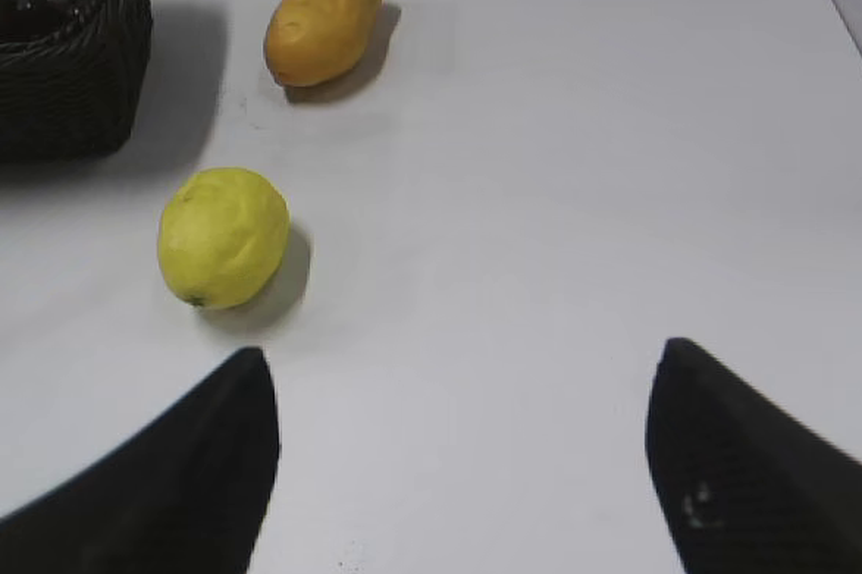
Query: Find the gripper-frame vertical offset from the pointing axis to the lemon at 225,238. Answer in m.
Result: The gripper should go 0.075 m down.
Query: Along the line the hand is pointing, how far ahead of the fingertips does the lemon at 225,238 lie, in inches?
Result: 9.8 in more.
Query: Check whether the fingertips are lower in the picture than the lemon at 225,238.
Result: Yes.
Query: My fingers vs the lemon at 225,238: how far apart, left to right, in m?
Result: 0.121 m to the left, roughly.
